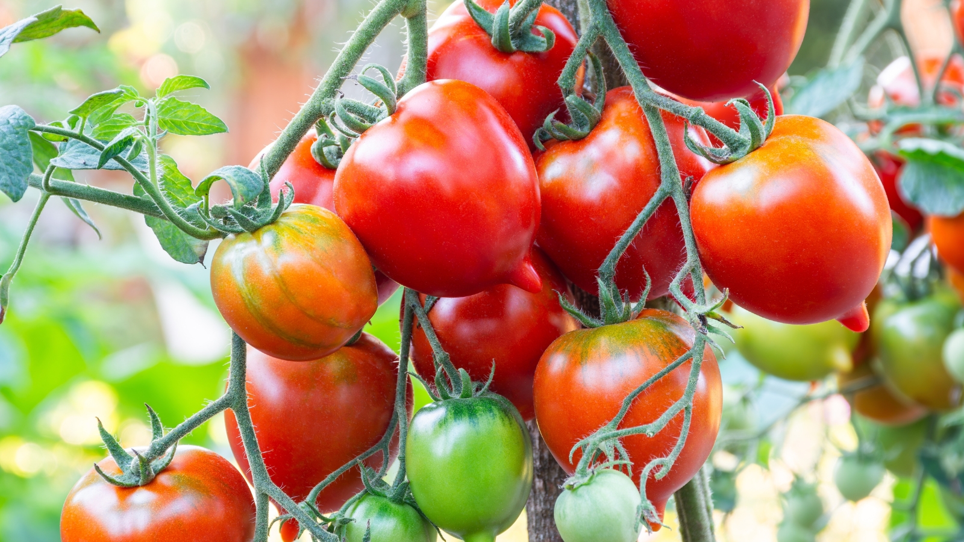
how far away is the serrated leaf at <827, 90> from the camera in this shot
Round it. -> Around 66 centimetres
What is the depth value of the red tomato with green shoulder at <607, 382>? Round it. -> Around 40 centimetres
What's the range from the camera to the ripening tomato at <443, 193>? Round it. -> Around 39 centimetres
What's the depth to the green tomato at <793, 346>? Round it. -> Around 66 centimetres
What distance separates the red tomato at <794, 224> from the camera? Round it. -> Around 38 centimetres
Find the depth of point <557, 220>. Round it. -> Around 43 centimetres
